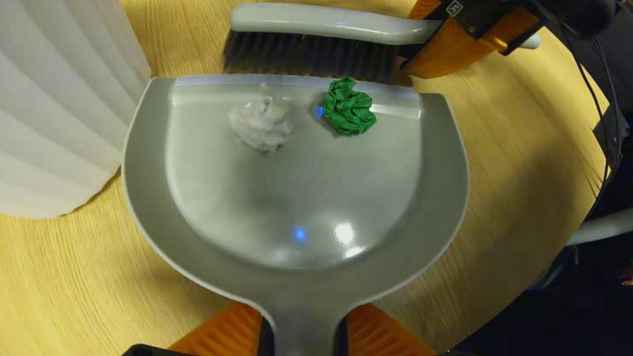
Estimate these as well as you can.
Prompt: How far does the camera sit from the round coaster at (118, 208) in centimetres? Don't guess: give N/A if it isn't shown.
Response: N/A

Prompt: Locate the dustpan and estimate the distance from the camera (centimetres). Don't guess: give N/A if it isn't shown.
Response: (300, 211), 15.7cm

